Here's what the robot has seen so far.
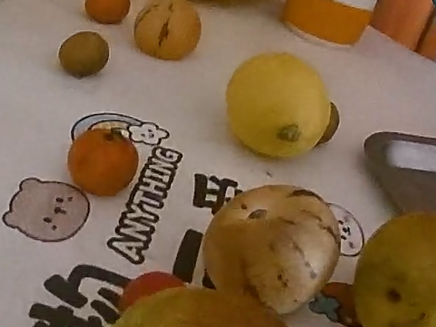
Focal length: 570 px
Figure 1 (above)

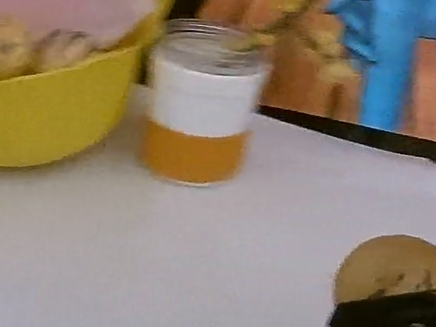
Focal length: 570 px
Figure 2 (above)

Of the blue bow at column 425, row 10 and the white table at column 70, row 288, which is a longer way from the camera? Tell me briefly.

The blue bow is deeper.

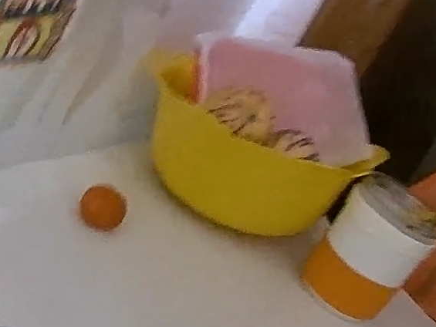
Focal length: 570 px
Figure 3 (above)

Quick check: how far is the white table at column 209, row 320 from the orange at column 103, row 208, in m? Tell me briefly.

roughly 0.105 metres

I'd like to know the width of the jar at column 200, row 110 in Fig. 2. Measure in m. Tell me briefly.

Roughly 0.075 metres.

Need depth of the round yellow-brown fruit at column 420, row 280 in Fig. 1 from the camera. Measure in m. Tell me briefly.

Estimated at 0.194 metres.

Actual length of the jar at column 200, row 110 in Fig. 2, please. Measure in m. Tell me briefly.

0.116 metres.

